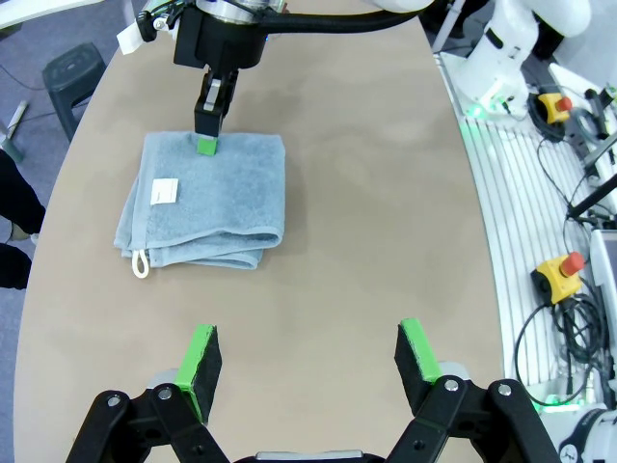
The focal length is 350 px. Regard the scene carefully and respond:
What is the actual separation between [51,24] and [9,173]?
212.1 cm

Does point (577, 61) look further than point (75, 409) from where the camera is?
Yes

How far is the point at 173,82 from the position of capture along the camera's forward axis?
1.585 feet

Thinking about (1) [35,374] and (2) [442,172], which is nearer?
(1) [35,374]

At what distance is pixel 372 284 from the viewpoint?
39.6 centimetres

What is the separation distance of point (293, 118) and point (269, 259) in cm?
21.4

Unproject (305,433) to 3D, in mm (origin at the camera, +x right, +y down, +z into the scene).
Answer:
(-2, 201, 323)

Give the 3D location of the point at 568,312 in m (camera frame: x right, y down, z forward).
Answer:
(0.515, 0.145, 0.544)

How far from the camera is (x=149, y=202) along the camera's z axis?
0.392 m

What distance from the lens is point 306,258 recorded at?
0.398 m

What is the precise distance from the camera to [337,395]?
342 mm

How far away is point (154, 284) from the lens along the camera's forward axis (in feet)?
1.194

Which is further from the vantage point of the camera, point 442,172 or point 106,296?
point 442,172

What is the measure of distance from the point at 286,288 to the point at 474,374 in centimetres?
24.8

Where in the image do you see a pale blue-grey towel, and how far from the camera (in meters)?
[207,198], 0.398 meters

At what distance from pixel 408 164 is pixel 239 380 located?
0.354m

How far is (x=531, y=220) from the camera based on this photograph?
2.113 ft

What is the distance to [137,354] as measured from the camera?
0.331 meters
